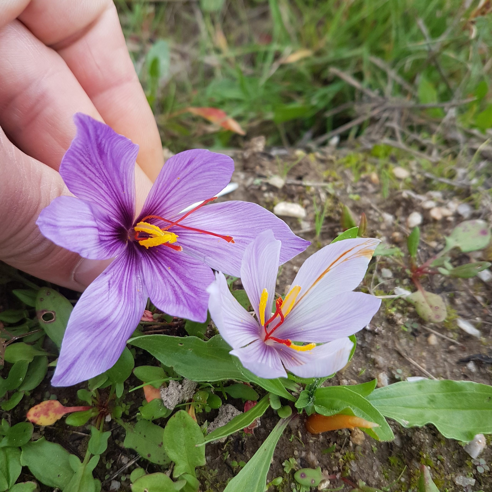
Which thing is bigger actually, the purple petal near [102, 321] or the purple crocus flower near [145, 241]?
Answer: the purple crocus flower
How far apart, point to point, are the green leaf near [192, 356] and the small white pebble near [289, 210]?
Answer: 8.4 centimeters
Find the depth of the green leaf near [192, 356].
Answer: 16.2 centimeters
